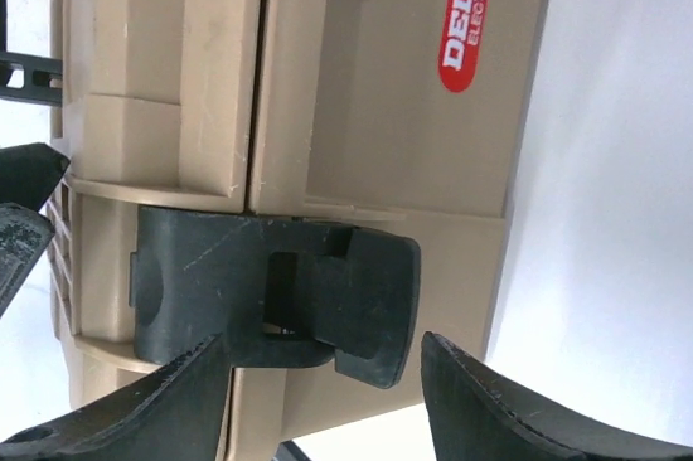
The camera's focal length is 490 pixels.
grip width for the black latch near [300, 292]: 5.0cm.
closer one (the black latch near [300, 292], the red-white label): The black latch.
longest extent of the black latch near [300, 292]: 9.3cm.
